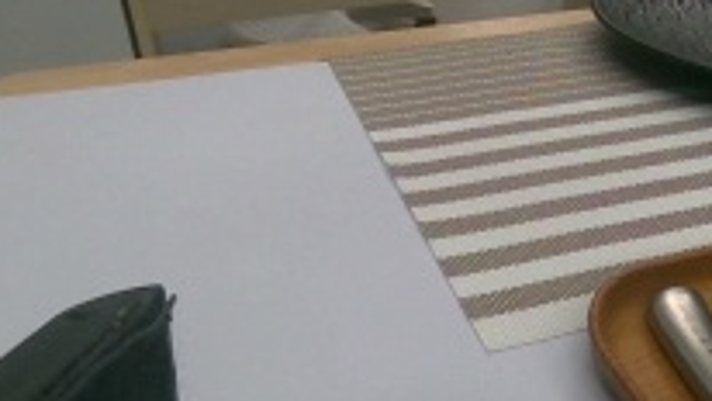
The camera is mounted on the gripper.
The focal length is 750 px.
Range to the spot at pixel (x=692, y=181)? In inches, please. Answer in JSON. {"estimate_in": 11.1}
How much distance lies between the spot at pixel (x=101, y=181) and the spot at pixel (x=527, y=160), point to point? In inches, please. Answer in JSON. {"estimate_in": 6.8}
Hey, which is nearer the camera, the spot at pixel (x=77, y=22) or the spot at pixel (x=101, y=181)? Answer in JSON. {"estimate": "spot at pixel (x=101, y=181)"}
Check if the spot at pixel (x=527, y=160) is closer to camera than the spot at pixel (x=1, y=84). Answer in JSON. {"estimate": true}
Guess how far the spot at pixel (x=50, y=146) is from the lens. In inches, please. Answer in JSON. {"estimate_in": 13.6}
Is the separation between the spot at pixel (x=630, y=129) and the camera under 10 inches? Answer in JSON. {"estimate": false}
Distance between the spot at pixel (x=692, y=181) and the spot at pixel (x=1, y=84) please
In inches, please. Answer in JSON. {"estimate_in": 15.3}
